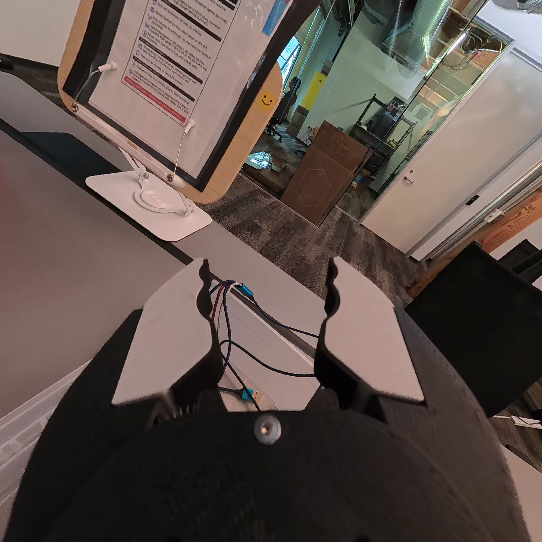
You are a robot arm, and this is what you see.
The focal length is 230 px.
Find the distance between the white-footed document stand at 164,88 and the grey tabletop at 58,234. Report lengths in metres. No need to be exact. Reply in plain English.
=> In the real scene, the white-footed document stand at 164,88 and the grey tabletop at 58,234 are separated by 0.28 m, point to point.
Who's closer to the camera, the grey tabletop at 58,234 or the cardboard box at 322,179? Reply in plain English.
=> Between the grey tabletop at 58,234 and the cardboard box at 322,179, the one more in the foreground is the grey tabletop.
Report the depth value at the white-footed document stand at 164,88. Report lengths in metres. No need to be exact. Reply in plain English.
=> The white-footed document stand at 164,88 lies at roughly 0.35 m from the camera.
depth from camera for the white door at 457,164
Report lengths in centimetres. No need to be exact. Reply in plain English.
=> The white door at 457,164 is at a depth of 304 cm.
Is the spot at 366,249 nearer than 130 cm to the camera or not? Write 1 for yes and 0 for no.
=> 0
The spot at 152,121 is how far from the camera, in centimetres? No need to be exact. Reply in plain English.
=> The spot at 152,121 lies at roughly 36 cm from the camera.
